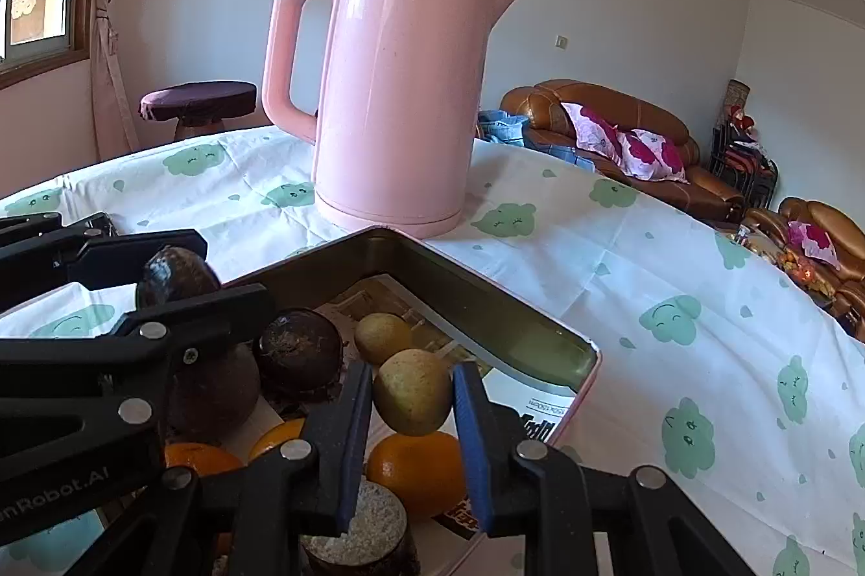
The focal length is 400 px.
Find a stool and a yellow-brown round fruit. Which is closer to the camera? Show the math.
Stool: at (200, 106), depth: about 154.6 cm
Yellow-brown round fruit: at (412, 384), depth: about 11.3 cm
Comparison: 11.3 < 154.6
Closer to the camera: yellow-brown round fruit
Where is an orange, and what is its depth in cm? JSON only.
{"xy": [420, 469], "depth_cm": 12.6}
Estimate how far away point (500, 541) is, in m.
0.13
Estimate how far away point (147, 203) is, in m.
0.30
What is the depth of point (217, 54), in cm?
184.9
